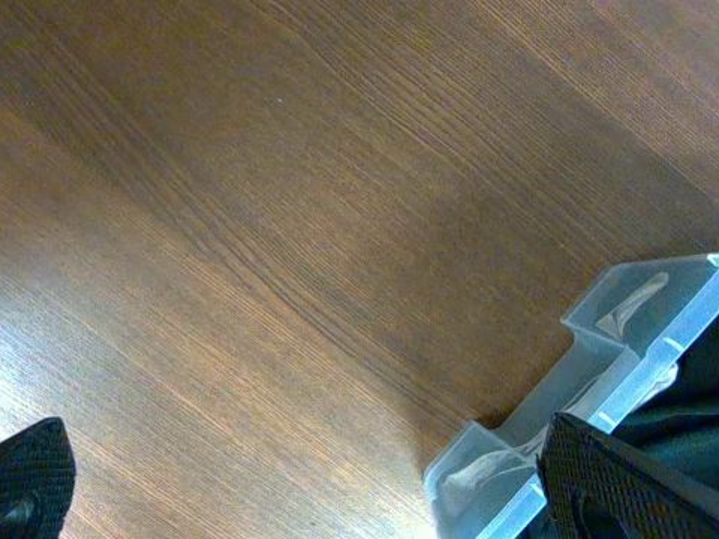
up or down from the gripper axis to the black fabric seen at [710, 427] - down
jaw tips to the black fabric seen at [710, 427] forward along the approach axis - 8.2 inches
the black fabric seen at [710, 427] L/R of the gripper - right
